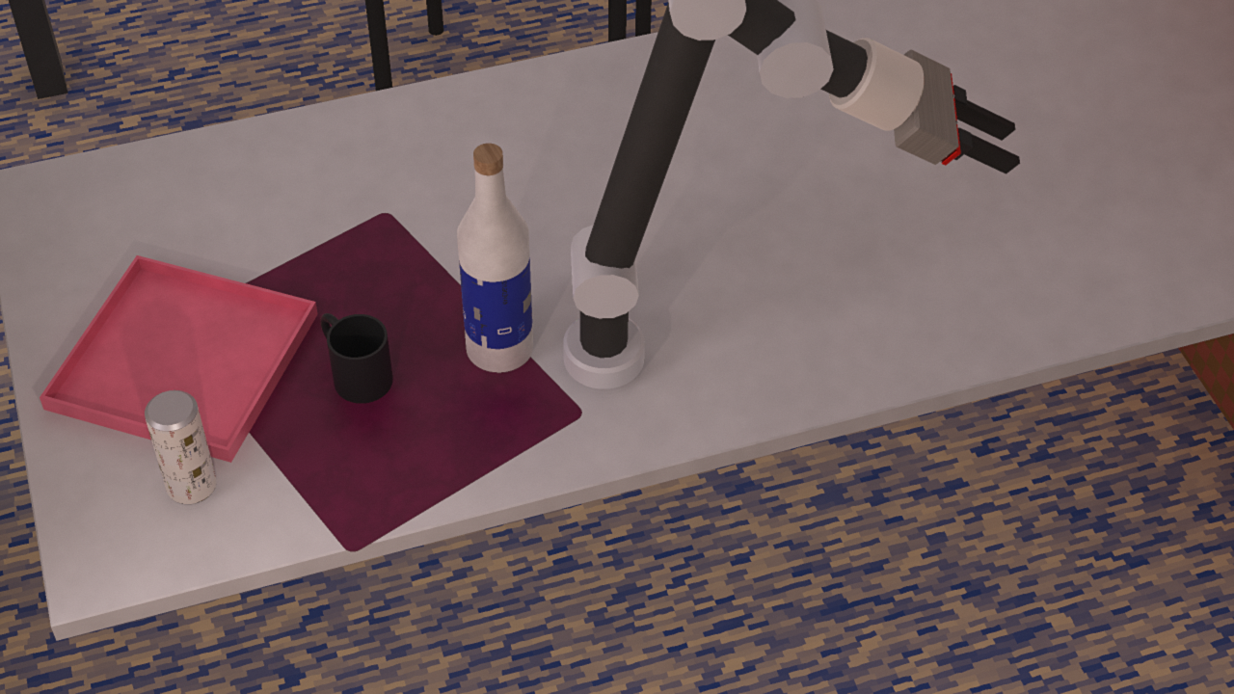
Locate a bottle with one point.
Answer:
(495, 271)

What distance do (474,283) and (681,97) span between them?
34.5 centimetres

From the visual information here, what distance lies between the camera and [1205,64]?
2.480 m

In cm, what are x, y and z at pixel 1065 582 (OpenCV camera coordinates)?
(63.8, 33.5, 270.8)

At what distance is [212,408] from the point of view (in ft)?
6.862

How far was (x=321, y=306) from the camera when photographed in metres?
2.195

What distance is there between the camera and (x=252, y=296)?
2.195 m

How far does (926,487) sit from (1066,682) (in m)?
0.365

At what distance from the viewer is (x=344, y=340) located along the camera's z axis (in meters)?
2.106

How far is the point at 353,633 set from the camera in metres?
2.645

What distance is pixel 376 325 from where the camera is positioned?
6.846 ft

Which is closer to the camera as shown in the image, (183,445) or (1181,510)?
(183,445)

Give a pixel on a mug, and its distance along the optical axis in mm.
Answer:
[359,357], 2136 mm

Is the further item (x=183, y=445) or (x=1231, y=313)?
(x=1231, y=313)

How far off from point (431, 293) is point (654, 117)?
0.477 m

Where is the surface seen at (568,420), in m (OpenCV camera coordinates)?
(-0.053, 0.081, 2.088)

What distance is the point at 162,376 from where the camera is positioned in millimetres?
2121

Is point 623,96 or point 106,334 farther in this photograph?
point 623,96

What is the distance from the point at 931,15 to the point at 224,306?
3.343 ft
